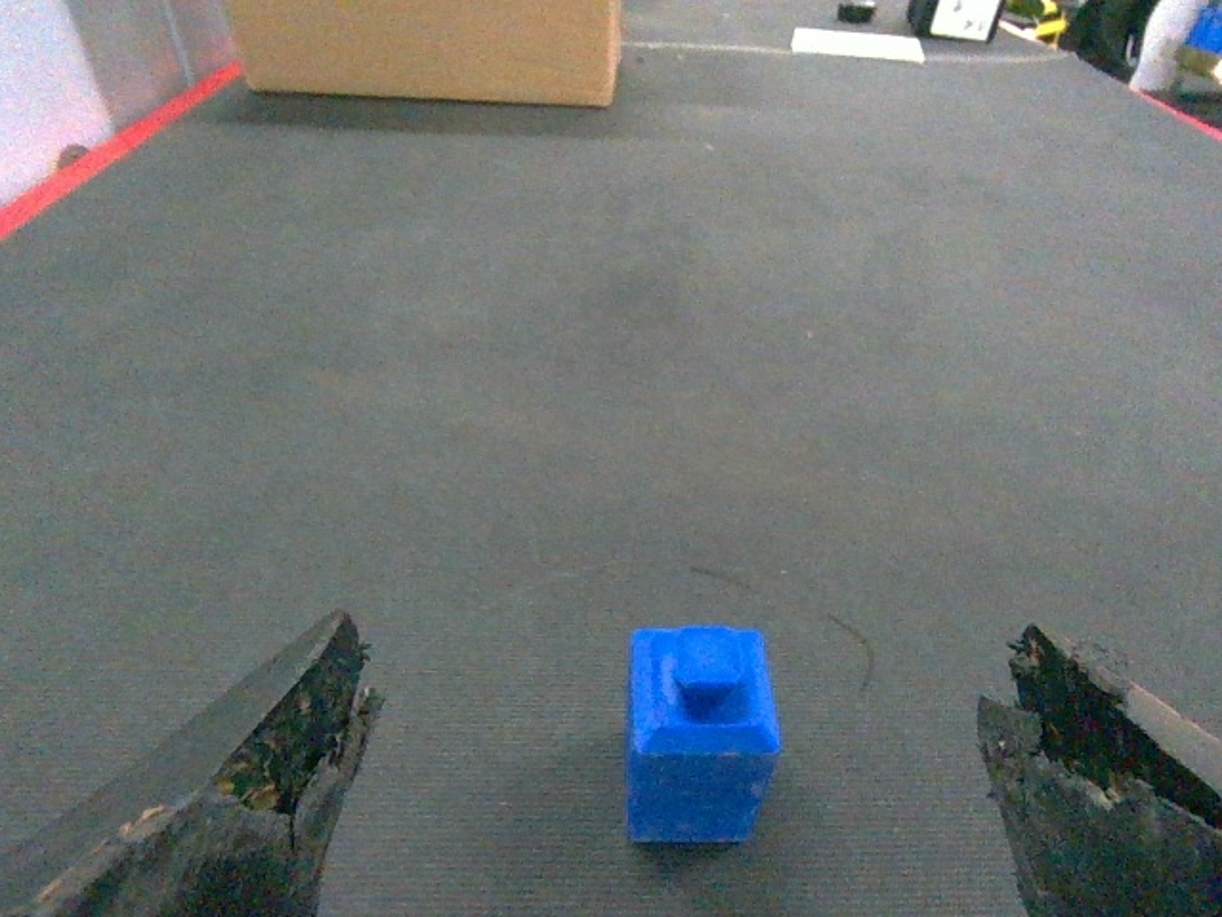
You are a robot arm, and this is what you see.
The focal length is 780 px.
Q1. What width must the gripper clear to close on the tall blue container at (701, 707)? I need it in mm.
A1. About 47 mm

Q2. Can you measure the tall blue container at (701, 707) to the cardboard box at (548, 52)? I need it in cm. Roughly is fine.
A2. About 89 cm

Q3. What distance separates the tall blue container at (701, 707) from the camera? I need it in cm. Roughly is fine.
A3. About 24 cm

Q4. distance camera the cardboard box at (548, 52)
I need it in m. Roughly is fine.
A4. About 0.91 m

